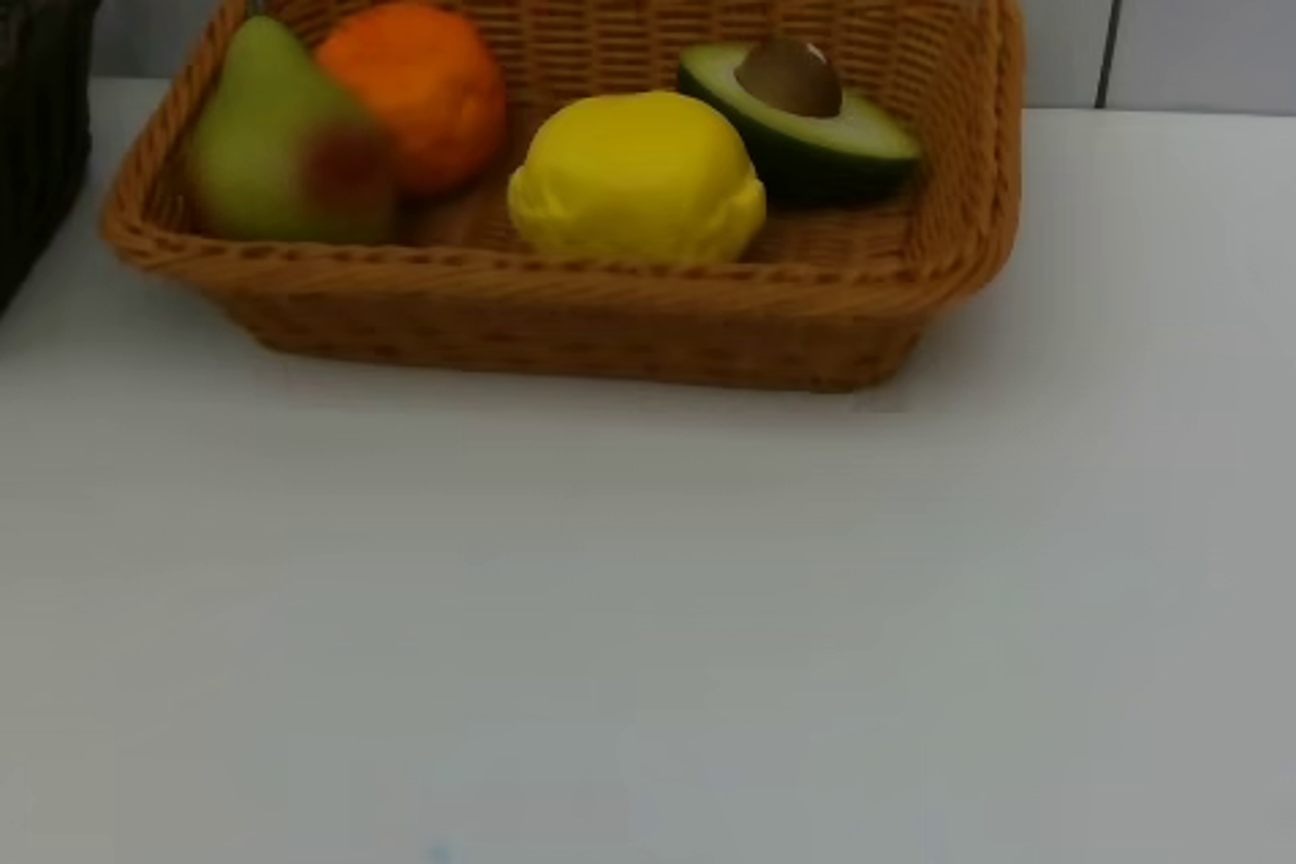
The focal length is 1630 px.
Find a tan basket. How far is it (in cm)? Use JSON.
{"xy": [585, 330], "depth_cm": 53.4}
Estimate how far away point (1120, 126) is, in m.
0.65
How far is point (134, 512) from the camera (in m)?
0.54
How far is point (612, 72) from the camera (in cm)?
64.2
